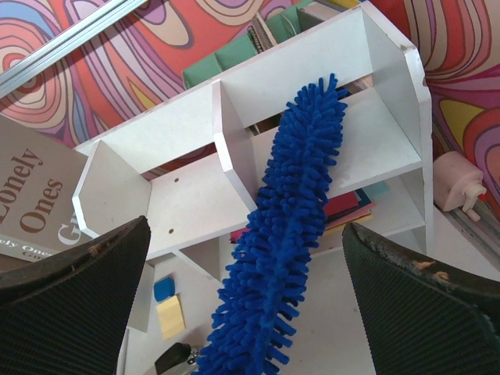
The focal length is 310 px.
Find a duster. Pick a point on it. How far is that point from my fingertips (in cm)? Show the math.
Where the fingertips would meet: at (245, 227), depth ≈ 14.9 cm
Duster: at (289, 234), depth ≈ 31.8 cm
Ahead = object depth - fingertip depth = 31.8 - 14.9 = 16.9 cm
Right of the fingertips ≈ 4.3 cm
Down from the fingertips ≈ 2.8 cm
Distance = √(ahead² + right² + down²) = √(16.9² + 4.3² + 2.8²) = 17.7 cm
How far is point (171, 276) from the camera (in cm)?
70.6
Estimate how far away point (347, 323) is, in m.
0.490
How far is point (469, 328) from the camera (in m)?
0.065
